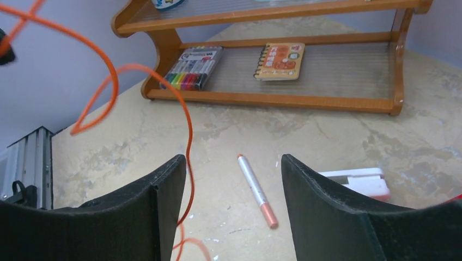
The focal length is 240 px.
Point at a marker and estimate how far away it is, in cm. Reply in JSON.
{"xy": [265, 209], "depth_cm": 31.9}
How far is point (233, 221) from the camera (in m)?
0.333
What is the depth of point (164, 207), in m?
0.104
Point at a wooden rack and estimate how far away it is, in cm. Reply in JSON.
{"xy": [236, 89], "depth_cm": 46.4}
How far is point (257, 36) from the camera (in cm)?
58.0
